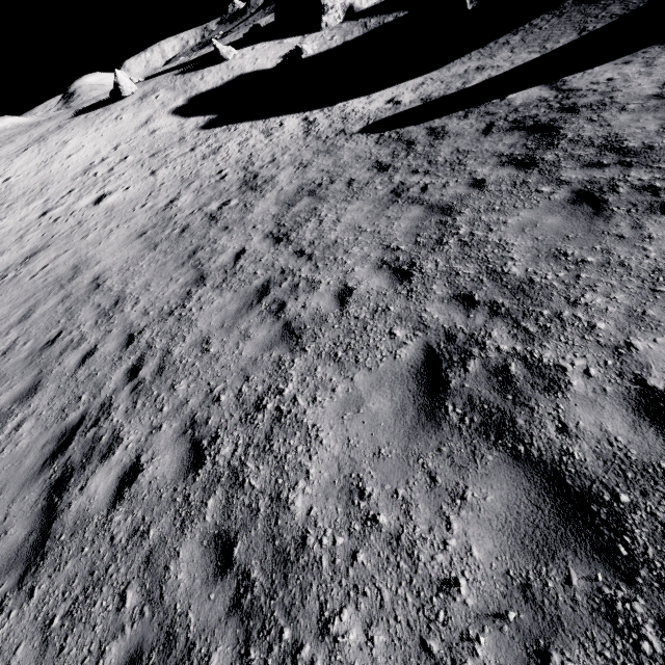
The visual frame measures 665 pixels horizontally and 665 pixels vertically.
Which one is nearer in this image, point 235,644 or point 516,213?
point 235,644

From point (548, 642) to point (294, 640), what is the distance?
176 cm

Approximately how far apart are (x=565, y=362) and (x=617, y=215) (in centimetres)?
290

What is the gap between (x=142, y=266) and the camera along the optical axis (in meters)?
9.98

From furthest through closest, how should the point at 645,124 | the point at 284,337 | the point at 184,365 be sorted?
the point at 645,124
the point at 184,365
the point at 284,337

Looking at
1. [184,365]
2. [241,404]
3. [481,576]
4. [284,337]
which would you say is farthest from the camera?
[184,365]

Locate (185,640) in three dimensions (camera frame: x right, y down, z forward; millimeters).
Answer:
(-1248, 2615, 2822)

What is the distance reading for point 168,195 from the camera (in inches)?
578

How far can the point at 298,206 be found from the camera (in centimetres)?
988

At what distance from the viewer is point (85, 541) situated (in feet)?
12.8

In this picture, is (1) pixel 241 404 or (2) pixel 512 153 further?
(2) pixel 512 153

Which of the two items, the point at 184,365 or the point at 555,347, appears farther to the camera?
the point at 184,365

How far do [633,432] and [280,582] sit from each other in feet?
10.6

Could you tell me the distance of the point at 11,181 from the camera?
69.8ft

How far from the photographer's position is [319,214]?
8859mm

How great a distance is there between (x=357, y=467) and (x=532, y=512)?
60.0 inches

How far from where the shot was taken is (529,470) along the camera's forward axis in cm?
283

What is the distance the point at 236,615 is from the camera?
9.23 feet

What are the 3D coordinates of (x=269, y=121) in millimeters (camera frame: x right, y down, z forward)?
(-3846, -12937, 20344)

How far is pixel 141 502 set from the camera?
4031mm

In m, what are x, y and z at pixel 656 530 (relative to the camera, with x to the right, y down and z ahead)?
(2.22, 1.36, 2.29)

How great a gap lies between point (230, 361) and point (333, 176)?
320 inches

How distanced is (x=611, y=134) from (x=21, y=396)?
13.2 meters
